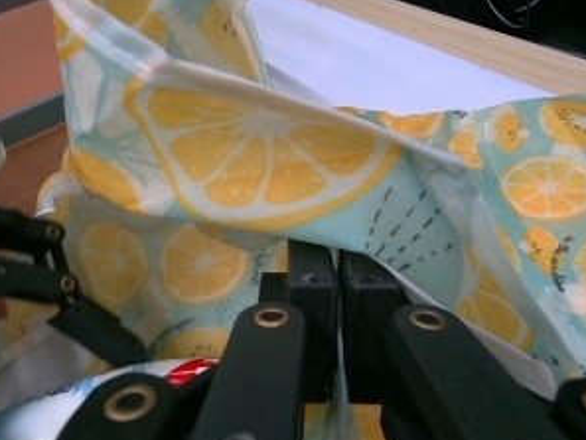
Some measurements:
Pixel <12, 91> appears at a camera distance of 0.368 meters.
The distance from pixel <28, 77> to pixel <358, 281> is 0.407 meters.
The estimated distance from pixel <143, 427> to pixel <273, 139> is 0.060 meters.
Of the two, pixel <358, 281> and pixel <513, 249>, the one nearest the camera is pixel <358, 281>.
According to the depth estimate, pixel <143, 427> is 0.050 meters from the camera.
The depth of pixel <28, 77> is 0.372 meters.
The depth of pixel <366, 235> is 0.090 meters.
